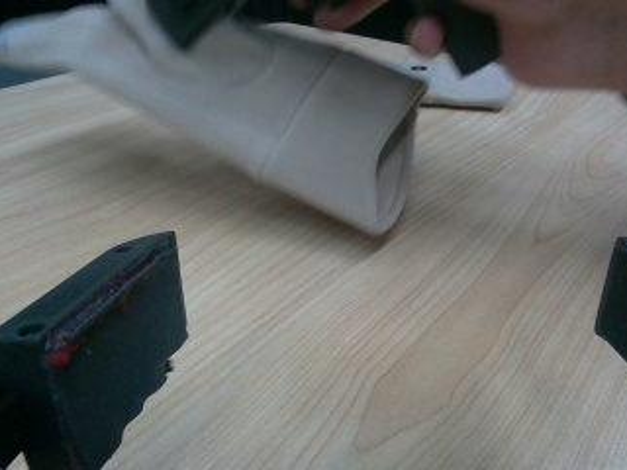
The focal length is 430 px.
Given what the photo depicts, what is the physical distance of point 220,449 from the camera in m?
0.131

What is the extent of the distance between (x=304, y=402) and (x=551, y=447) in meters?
0.077

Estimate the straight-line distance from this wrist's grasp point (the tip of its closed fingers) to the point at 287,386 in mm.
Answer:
63

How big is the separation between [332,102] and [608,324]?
5.80 inches

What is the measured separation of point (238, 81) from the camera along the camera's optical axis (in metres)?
0.202

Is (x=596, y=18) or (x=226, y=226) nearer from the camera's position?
(x=596, y=18)

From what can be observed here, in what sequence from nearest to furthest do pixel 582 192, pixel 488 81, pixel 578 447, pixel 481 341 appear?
pixel 578 447, pixel 481 341, pixel 582 192, pixel 488 81

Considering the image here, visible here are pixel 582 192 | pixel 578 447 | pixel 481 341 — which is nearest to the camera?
pixel 578 447

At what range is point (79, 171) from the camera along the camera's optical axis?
28.3cm

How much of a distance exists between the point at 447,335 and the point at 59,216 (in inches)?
8.32

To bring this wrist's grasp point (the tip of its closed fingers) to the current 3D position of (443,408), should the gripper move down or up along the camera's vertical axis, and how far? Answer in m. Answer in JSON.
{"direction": "down", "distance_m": 0.049}

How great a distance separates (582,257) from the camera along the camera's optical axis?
0.182 metres

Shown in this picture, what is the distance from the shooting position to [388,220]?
19.7 cm

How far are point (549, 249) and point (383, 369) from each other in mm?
102

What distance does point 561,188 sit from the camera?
0.225m

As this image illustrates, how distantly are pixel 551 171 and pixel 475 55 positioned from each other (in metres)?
0.111

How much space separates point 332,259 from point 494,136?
6.41 inches

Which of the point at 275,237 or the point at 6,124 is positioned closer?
the point at 275,237

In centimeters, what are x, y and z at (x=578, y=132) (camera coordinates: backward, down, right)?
(-27.5, -7.1, 18.2)

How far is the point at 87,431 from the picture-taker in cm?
6.4

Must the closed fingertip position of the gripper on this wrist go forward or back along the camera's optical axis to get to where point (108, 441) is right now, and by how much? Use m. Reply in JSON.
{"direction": "back", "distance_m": 0.043}

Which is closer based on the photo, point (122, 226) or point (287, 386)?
point (287, 386)

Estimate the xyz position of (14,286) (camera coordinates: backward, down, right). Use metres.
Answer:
(-0.199, 0.023, -0.131)

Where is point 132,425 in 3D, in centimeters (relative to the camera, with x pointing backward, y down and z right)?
(-14.0, 6.1, -5.7)

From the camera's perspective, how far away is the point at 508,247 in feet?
0.627

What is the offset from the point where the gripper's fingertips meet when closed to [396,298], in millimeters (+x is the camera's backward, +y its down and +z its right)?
(-61, 19, 15)

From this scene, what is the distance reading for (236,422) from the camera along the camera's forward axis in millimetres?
138
